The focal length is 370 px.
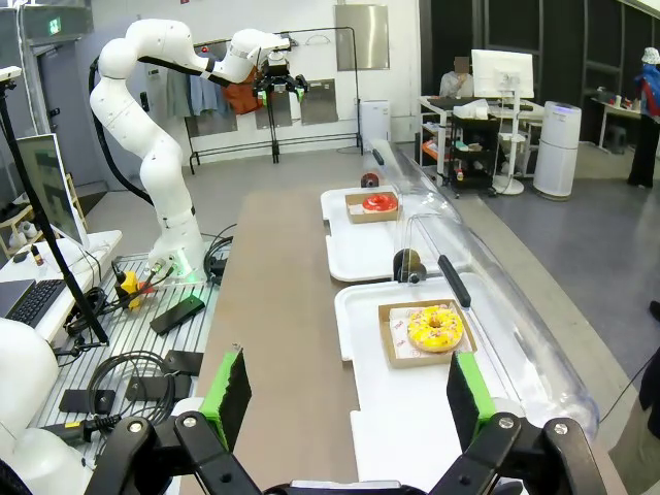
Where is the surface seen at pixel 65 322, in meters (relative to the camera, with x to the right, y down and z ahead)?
(-0.759, 0.189, 0.869)

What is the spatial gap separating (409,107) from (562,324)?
319.0 centimetres

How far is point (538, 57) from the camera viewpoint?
3.610 meters

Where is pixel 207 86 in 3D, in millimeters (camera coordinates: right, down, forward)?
(-1308, -1803, 3546)

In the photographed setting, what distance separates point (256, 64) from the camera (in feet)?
3.246

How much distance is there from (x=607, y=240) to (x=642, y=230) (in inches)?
23.13

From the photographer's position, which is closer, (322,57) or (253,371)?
(253,371)

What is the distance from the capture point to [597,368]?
4.726 ft

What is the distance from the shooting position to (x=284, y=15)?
333.2cm

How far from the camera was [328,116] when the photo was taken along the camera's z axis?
4.102 meters

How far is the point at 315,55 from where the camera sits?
3639 mm

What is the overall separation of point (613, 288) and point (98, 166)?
206.48 inches

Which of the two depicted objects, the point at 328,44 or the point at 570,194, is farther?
the point at 328,44

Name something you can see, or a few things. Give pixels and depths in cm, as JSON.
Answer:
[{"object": "yellow donut", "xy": [435, 326], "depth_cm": 61.2}]

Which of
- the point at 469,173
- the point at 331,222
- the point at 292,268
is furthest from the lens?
the point at 469,173

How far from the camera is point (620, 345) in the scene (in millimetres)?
1526

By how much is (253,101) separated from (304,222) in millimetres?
3264

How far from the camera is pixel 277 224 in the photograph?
1.015 m
